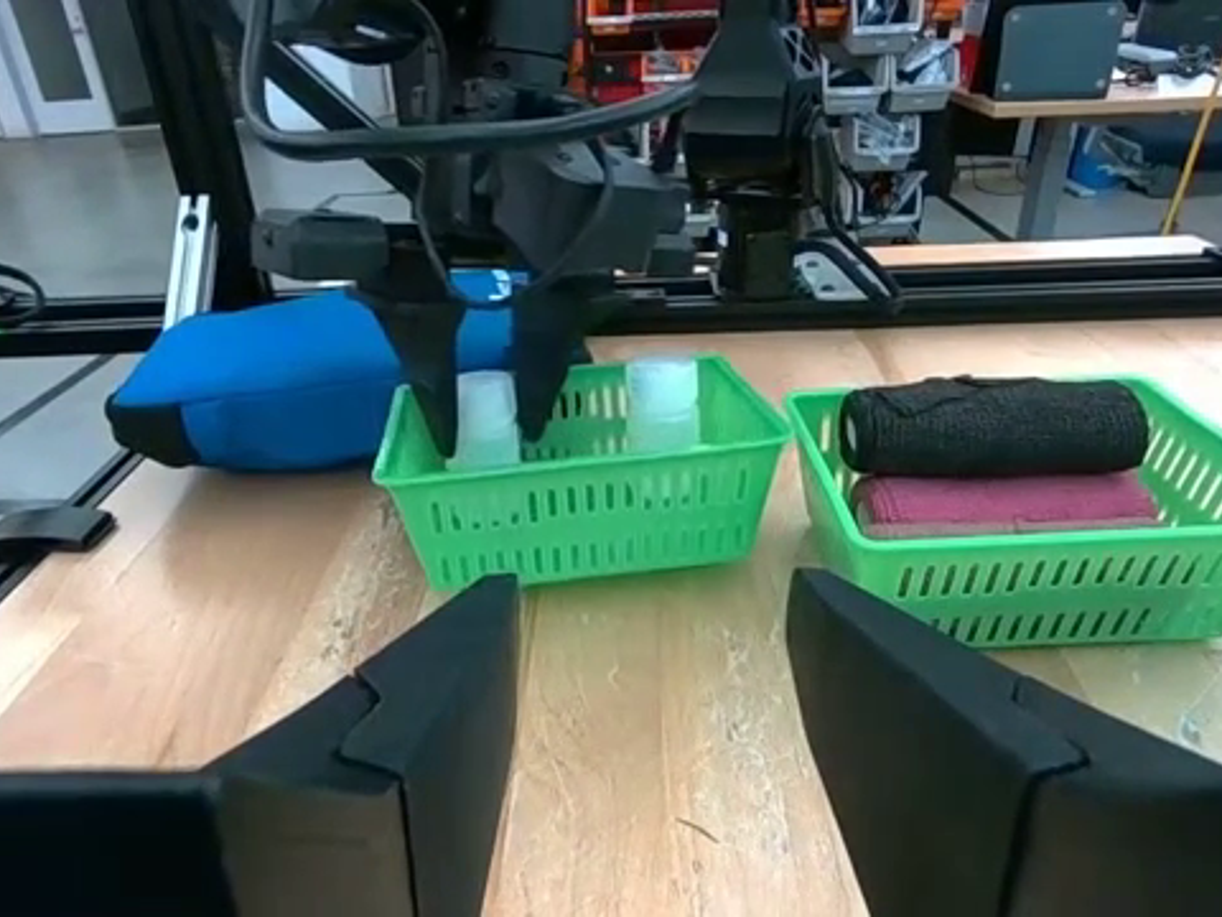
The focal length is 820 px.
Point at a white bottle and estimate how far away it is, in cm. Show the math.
Pixel: (660, 378)
Edge pixels: (630, 405), (696, 405)
Apparent size = 696 - 630 = 66 px
Real size ~ 2.9 cm
Distance = focal length * real size / apparent size = 820 * 2.9 / 66 = 36.0 cm
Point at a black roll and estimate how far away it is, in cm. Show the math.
Pixel: (938, 429)
Edge pixels: (841, 426), (1146, 426)
Apparent size = 1146 - 841 = 305 px
Real size ~ 10.8 cm
Distance = focal length * real size / apparent size = 820 * 10.8 / 305 = 29.0 cm
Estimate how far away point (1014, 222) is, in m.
3.204
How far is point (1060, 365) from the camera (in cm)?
47.9
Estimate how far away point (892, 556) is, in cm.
25.3
